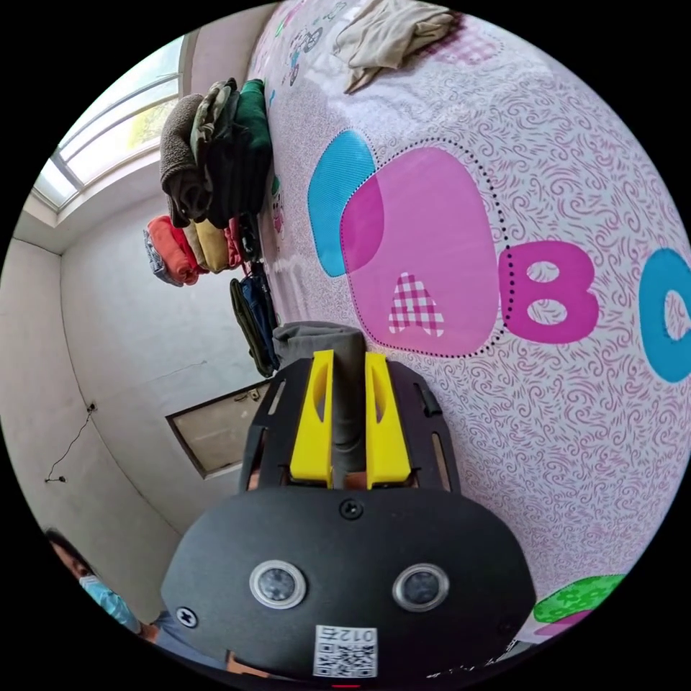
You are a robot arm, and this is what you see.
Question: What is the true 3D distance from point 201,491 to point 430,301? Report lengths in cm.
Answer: 328.5 cm

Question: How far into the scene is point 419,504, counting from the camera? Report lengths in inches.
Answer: 1.7 in

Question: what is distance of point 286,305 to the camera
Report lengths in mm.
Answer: 496 mm

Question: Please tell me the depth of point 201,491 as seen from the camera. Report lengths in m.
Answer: 1.882 m

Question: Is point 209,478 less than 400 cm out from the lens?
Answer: yes

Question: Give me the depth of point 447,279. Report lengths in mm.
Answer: 102 mm

